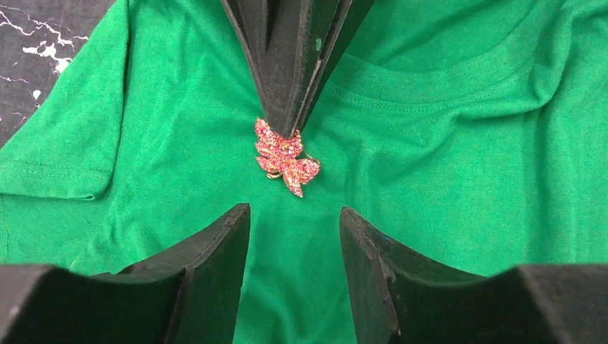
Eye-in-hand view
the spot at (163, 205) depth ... 7.2 inches
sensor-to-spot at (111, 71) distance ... 7.6 inches
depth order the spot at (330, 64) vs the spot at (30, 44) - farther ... the spot at (30, 44)
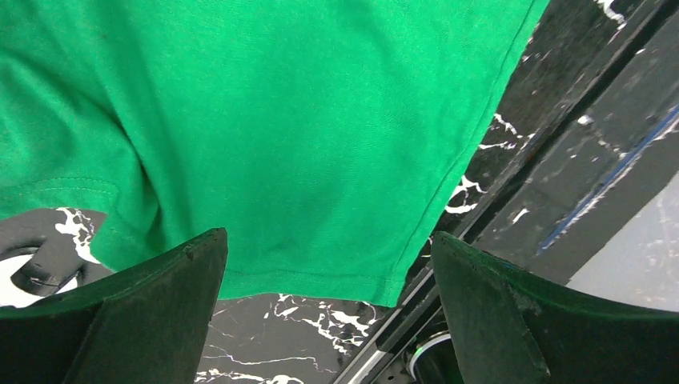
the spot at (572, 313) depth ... 2.5 inches
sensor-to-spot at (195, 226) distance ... 7.6 inches
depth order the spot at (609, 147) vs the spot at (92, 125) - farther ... the spot at (609, 147)
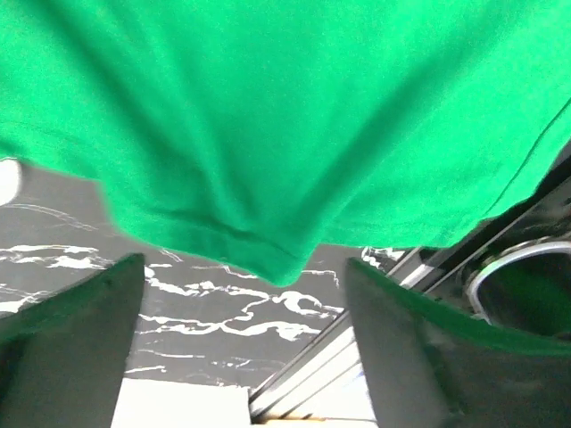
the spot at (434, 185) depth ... 7.7 inches
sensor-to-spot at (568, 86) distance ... 6.6 inches
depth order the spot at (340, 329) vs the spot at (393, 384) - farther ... the spot at (340, 329)
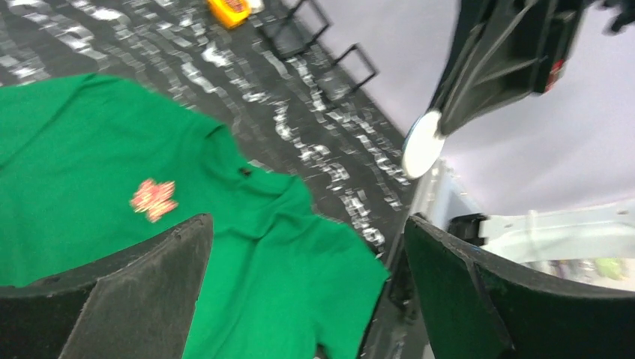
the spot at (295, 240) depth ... 17.3 inches
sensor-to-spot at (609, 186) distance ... 25.7 inches
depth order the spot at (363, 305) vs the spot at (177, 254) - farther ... the spot at (363, 305)
